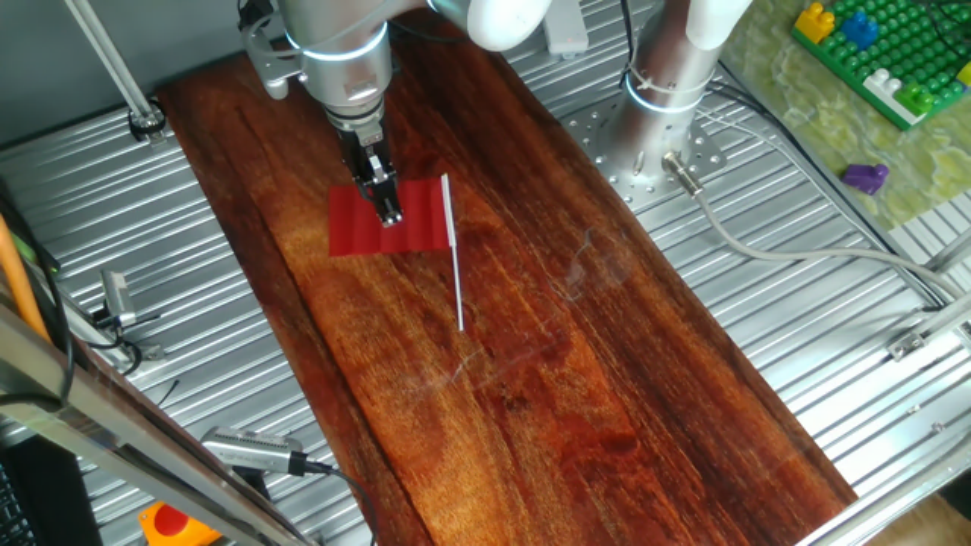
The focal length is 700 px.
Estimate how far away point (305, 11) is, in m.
0.630
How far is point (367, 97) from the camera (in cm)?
74.1
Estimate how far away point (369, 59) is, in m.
0.702
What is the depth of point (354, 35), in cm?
66.3
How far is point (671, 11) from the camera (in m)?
0.937
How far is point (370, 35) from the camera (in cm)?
67.9
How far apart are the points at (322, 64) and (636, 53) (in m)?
0.539
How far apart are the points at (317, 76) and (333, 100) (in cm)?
3.5
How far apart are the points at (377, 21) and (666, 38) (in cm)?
47.1
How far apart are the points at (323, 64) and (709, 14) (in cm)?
50.3
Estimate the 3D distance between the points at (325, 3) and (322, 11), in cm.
0.9
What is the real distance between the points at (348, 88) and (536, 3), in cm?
21.2
